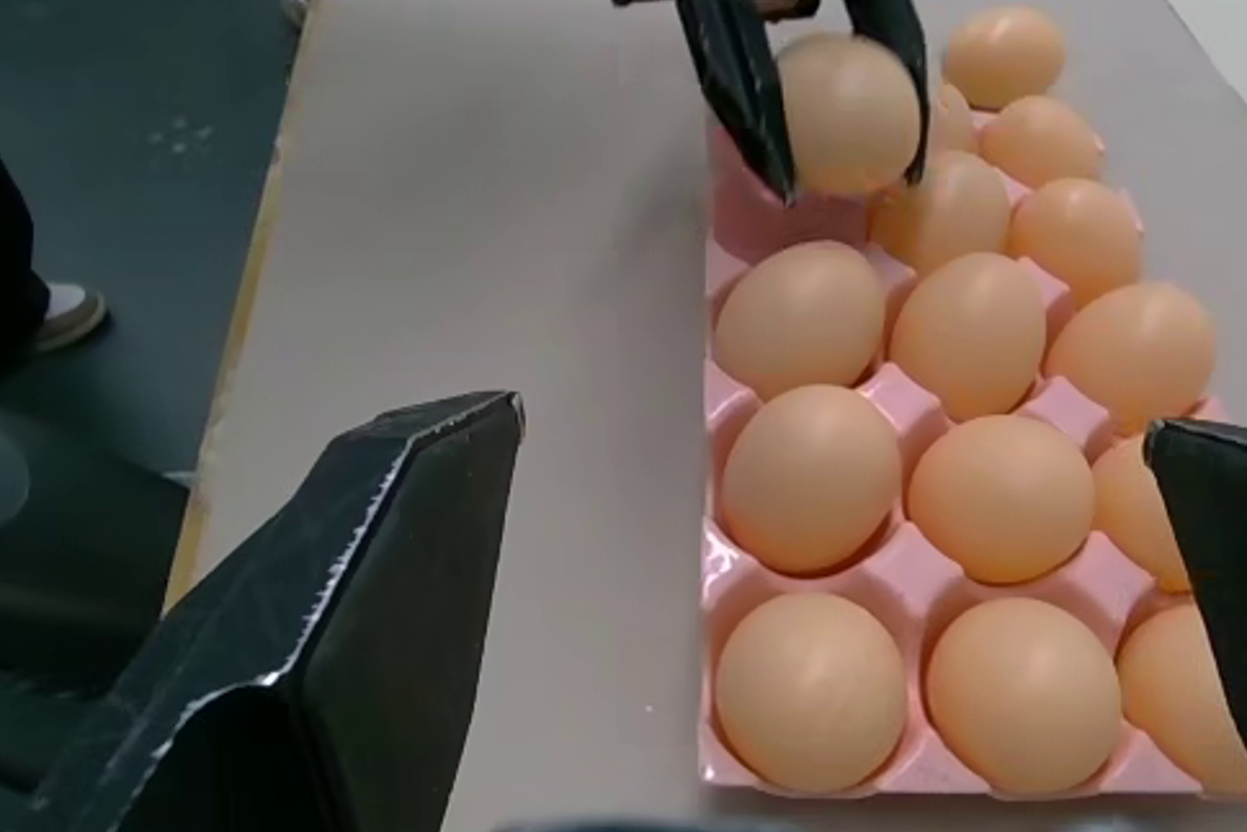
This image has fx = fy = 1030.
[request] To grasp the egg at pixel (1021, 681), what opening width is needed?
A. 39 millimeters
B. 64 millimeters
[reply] A
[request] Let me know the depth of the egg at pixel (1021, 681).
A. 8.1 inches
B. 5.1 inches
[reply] A
